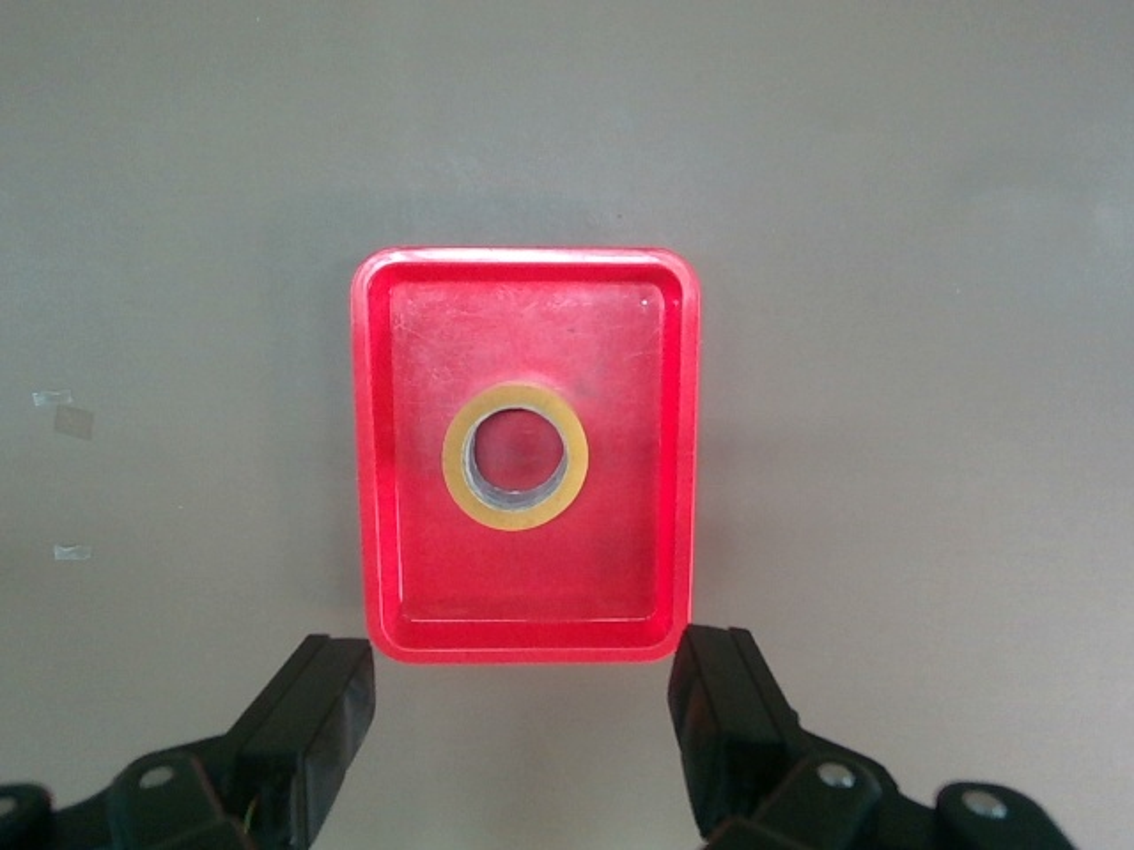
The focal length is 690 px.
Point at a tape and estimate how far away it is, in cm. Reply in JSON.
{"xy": [502, 509], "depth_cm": 52.7}
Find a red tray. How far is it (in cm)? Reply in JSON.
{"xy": [525, 376], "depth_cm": 55.7}
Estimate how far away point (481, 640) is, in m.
0.57
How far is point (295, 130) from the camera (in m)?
0.52
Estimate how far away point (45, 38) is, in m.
0.51
